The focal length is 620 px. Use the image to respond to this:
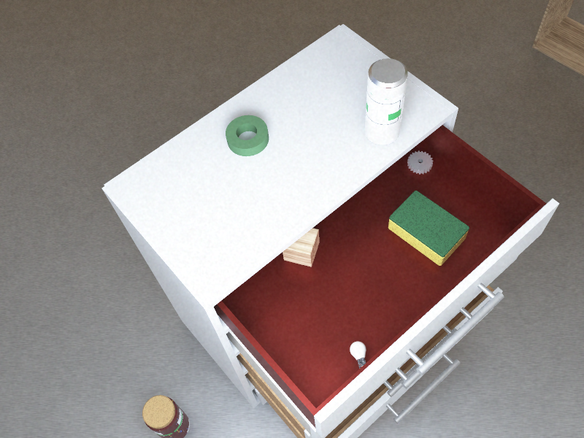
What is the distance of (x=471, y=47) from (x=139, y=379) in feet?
4.159

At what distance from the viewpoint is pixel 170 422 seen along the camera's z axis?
3.817 ft

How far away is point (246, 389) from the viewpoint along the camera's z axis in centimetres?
117.1

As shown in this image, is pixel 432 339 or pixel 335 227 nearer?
pixel 335 227

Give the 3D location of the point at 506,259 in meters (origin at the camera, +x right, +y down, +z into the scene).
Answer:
(0.308, 0.058, 0.887)

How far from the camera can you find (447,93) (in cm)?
168.7

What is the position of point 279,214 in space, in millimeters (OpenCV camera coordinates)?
(-17, -7, 883)

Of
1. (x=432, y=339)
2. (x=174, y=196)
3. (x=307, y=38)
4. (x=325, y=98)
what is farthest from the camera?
(x=307, y=38)

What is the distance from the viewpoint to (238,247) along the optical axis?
0.861m

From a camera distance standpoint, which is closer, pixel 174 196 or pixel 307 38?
pixel 174 196

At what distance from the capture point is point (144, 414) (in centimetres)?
116.3

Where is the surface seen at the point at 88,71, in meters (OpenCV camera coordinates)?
(-0.598, -0.435, 1.816)

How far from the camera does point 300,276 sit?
947 mm

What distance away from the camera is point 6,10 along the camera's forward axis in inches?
77.72

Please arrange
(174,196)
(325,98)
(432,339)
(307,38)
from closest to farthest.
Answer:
(174,196) < (325,98) < (432,339) < (307,38)

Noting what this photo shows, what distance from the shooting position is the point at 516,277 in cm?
140.3

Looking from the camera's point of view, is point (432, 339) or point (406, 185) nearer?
point (406, 185)

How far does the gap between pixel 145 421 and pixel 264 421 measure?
252 millimetres

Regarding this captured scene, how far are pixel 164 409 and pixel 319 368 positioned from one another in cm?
43.0

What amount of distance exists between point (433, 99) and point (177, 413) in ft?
2.442

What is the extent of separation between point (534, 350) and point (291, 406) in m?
0.666

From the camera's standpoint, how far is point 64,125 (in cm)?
171.7

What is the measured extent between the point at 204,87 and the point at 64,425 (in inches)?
37.52
